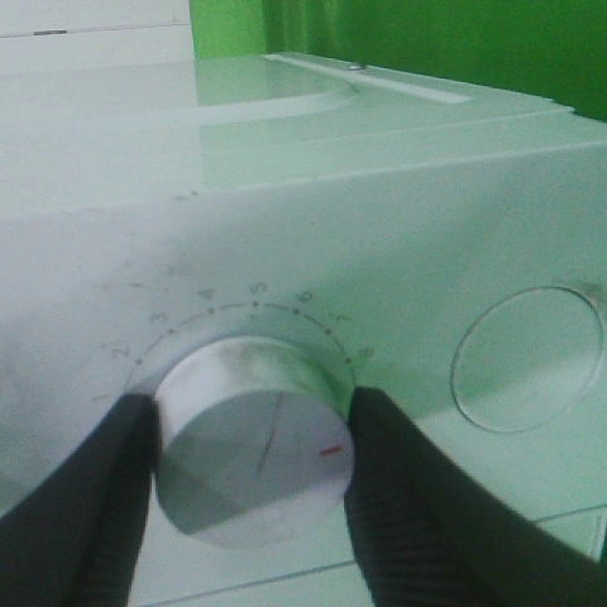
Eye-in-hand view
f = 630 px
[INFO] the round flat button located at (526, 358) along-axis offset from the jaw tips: 1.7 centimetres
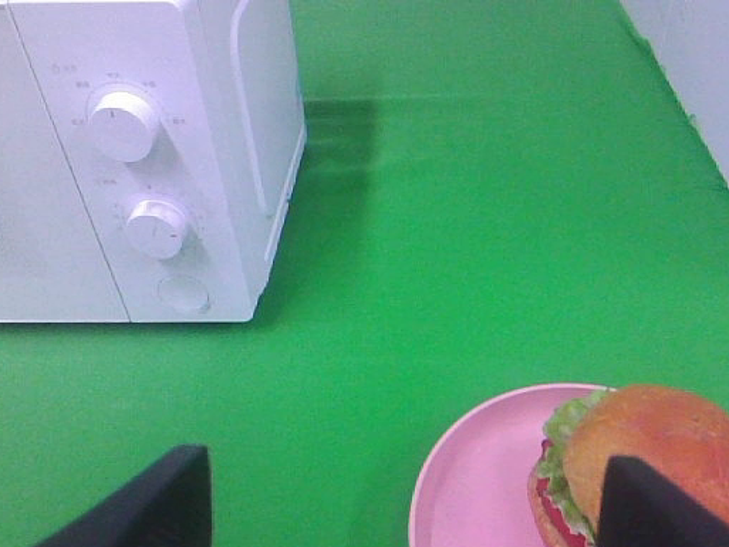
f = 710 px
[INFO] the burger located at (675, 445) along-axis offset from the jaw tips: 19.2 centimetres
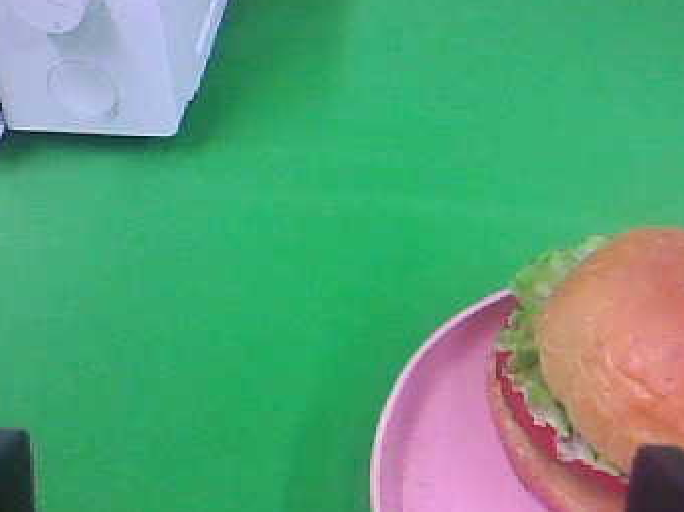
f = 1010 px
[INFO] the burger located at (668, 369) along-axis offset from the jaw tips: 19.0 centimetres
